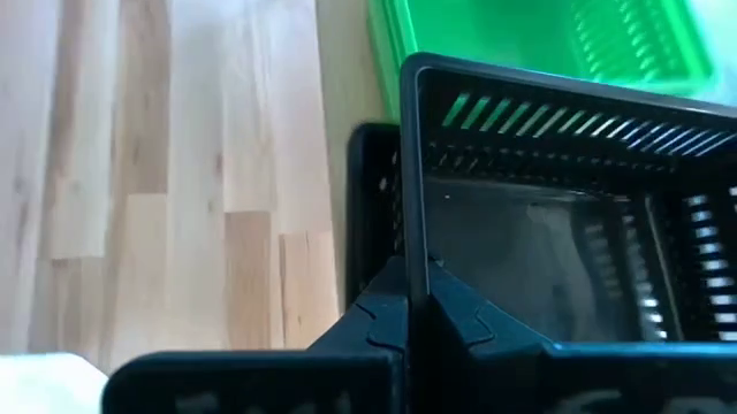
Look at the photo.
Q1. Depth estimate for point (39, 199), please. In metres, please. Reply in plain English.
A1. The camera sees point (39, 199) at a depth of 0.286 meters.

Q2. distance camera point (337, 159)
In metres, please. Reply in plain English.
A2. From the viewpoint of this photo, point (337, 159) is 0.197 meters away.

Q3. Which has the larger depth value, point (434, 308) or point (451, 211)? Reply in plain English.
A3. Given point (434, 308) and point (451, 211), the farther one from the lens is point (451, 211).

Q4. From this vantage point, how far off is point (504, 36)? In metres, please. Reply in plain English.
A4. The camera sees point (504, 36) at a depth of 0.237 meters.

Q5. Depth-wise, which is further back, point (305, 337) or point (548, 269)? Reply in plain English.
A5. Between point (305, 337) and point (548, 269), the one lying at greater depth is point (305, 337).

Q6. Tell me the distance between point (548, 269) and point (451, 211). In metres, please. Reply in plain English.
A6. The 3D distance between point (548, 269) and point (451, 211) comes to 0.049 meters.

